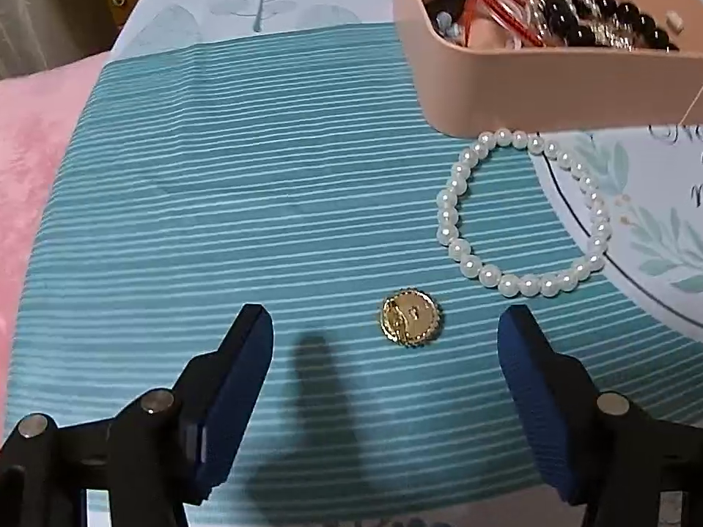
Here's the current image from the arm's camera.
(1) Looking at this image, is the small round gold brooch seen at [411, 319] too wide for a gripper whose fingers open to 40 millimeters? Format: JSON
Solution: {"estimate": false}
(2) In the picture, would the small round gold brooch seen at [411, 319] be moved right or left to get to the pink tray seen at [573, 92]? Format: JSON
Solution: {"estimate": "right"}
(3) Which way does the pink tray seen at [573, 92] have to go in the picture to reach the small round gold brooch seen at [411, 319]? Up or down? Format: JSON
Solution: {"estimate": "down"}
